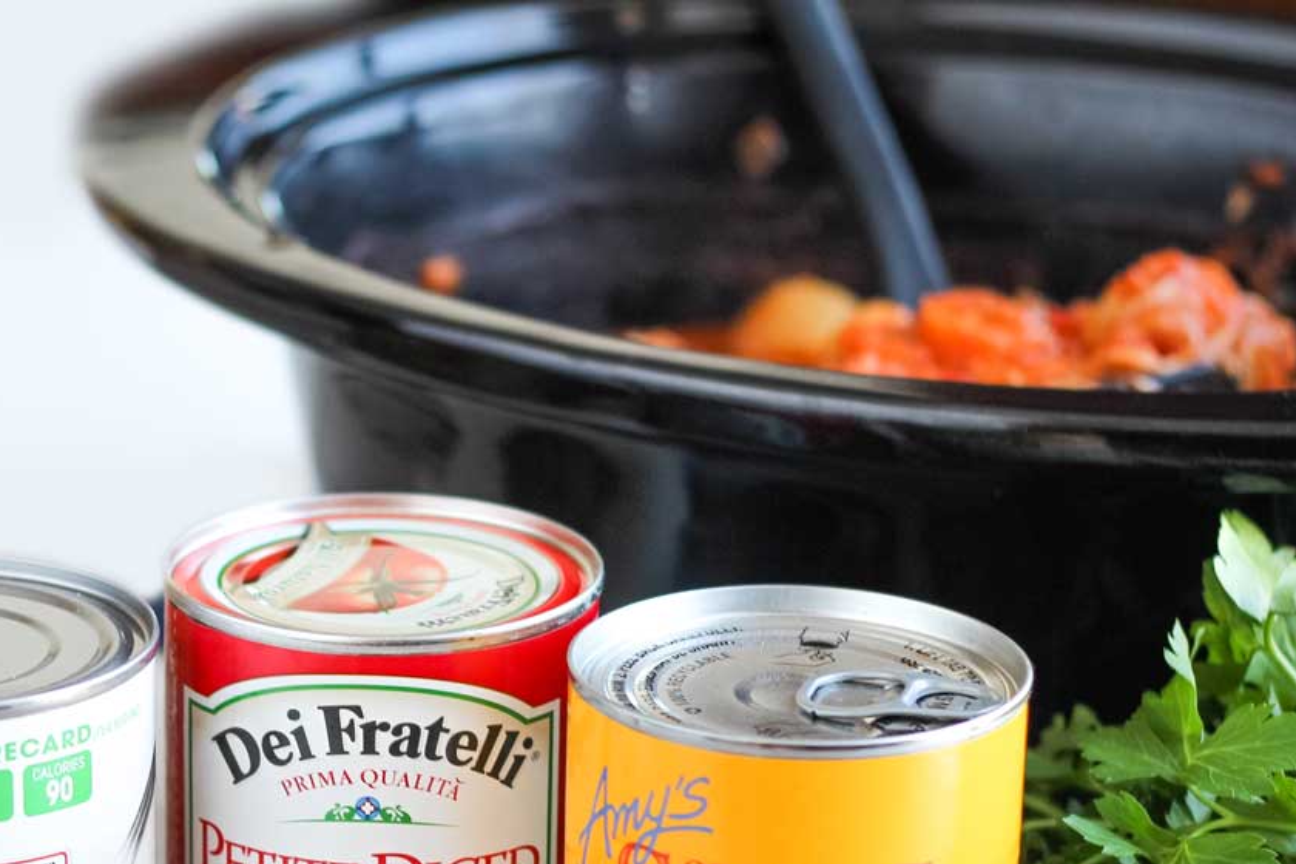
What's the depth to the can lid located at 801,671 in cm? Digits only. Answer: 64.2
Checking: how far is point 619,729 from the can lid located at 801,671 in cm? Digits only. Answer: 3.9
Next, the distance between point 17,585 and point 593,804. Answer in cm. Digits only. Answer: 11.4
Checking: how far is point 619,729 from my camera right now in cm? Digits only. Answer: 62.0
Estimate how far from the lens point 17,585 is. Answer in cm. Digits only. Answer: 68.0
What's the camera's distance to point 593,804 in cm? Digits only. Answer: 63.2
